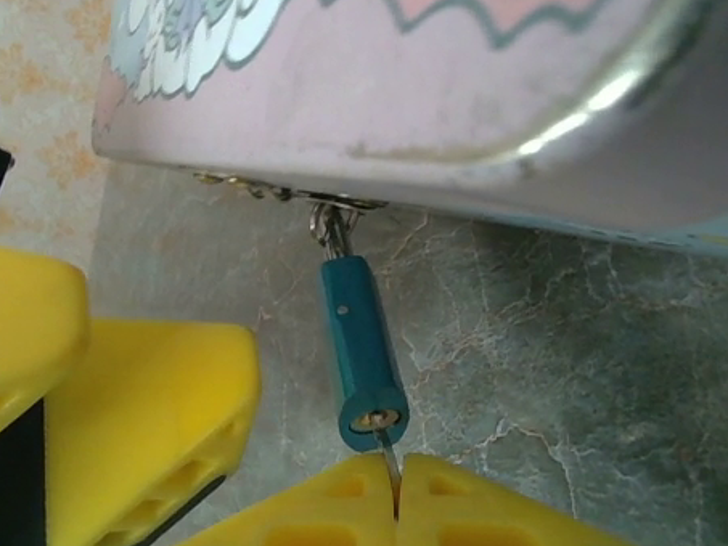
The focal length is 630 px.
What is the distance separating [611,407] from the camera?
10.8 centimetres

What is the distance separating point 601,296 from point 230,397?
0.241ft

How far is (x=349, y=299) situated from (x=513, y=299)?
0.046 metres

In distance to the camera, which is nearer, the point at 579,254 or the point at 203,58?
the point at 203,58

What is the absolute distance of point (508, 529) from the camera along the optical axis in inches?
2.81

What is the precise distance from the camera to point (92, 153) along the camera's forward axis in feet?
2.174

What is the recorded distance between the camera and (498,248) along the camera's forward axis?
0.449 feet

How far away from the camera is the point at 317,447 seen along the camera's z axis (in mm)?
194

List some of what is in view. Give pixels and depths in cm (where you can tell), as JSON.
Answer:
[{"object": "key", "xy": [389, 461], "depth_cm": 8.8}, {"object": "padlock", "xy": [362, 342], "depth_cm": 9.5}, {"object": "hasp", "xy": [339, 211]}]

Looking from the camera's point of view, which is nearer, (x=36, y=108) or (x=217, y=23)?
(x=217, y=23)

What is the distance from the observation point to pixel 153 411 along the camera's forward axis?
13.2 centimetres

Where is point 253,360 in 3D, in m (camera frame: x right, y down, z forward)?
(-0.022, 0.017, 0.128)

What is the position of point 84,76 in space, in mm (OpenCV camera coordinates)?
(-287, -203, 652)

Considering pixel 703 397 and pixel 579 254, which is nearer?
pixel 703 397

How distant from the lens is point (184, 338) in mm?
133

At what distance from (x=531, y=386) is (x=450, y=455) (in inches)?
1.15

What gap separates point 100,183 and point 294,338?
1.743ft

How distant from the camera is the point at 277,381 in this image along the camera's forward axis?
22.4 cm
